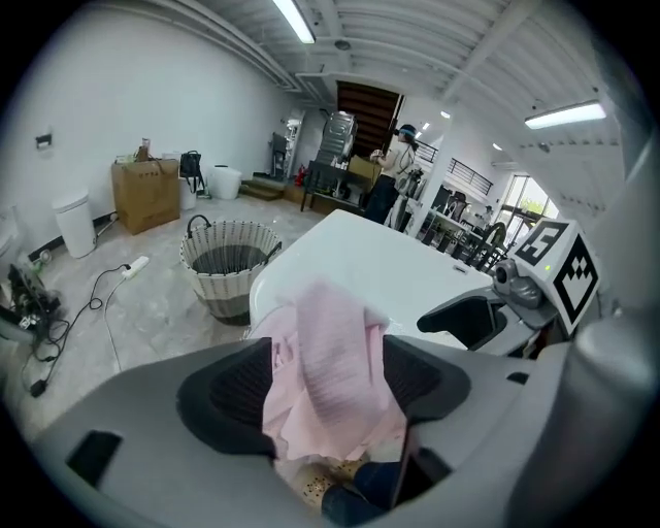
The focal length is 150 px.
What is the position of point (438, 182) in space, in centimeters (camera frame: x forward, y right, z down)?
(221.7, 190.1, -142.5)

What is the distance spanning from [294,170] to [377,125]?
2890mm

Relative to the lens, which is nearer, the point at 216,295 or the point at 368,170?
the point at 216,295

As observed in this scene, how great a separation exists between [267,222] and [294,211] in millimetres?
778

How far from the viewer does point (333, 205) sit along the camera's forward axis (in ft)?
9.24

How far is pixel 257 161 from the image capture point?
301.0cm

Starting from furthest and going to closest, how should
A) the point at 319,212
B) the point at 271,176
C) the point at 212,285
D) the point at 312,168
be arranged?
1. the point at 271,176
2. the point at 319,212
3. the point at 312,168
4. the point at 212,285

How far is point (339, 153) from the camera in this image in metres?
2.63

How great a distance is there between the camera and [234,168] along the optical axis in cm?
250.2

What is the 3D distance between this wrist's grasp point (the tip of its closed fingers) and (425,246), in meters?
0.78

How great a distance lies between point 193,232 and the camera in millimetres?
521

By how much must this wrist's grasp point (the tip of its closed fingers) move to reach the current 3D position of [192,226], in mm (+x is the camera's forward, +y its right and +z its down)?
(1160, -1423, -434)

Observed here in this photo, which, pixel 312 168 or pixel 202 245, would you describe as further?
pixel 312 168

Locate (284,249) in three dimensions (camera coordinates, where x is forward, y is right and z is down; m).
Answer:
(1.424, -0.432, -0.134)

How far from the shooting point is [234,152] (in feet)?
7.54

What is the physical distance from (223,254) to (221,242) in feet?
0.23

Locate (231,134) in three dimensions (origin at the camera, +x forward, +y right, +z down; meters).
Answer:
(2.016, -1.754, -2.297)

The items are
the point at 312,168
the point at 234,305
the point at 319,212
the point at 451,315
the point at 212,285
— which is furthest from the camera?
the point at 319,212

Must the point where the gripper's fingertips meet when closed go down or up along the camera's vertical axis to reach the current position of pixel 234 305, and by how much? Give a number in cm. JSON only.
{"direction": "down", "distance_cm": 11.3}

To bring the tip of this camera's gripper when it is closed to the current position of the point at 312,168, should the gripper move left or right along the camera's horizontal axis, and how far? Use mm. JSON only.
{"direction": "left", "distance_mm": 285}

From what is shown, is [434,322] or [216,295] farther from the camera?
[216,295]

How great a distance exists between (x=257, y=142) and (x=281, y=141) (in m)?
0.74

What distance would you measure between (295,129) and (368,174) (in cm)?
300.7

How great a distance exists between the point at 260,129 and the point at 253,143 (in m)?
0.38

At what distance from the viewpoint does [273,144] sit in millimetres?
3022

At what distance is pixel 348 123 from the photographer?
7.667ft

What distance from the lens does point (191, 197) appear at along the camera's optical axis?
1.49 m
